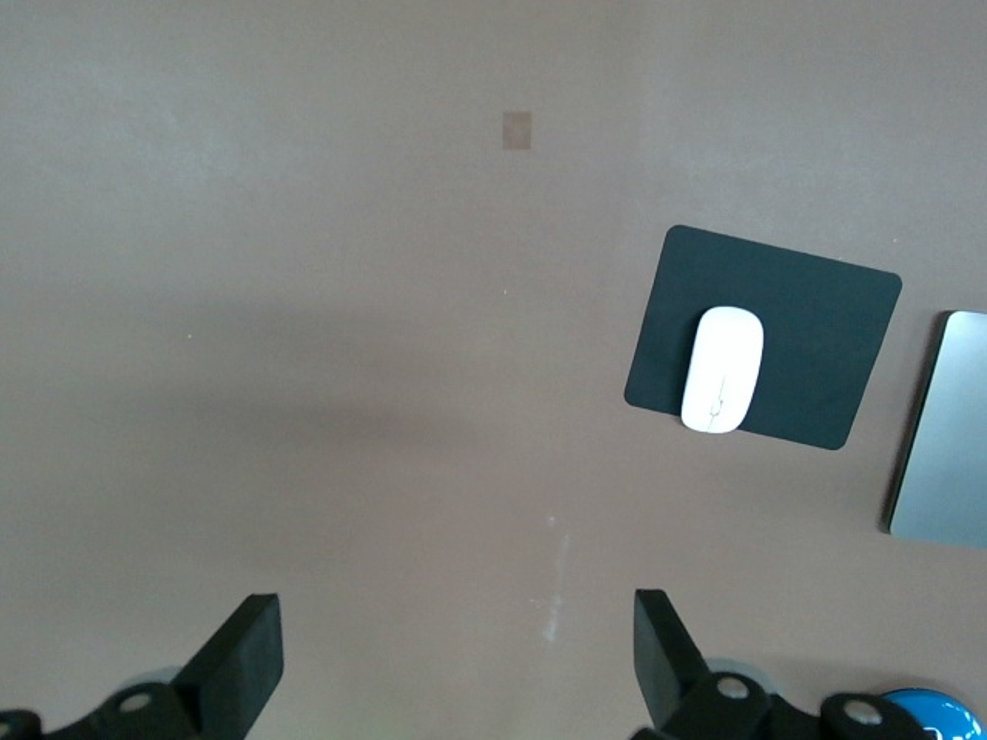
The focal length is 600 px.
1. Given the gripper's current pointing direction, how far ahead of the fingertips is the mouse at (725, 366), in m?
0.350 metres
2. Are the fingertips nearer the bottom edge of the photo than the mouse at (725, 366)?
Yes
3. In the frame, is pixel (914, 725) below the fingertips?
Yes
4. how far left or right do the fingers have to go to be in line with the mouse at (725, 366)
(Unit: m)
Right: 0.204 metres
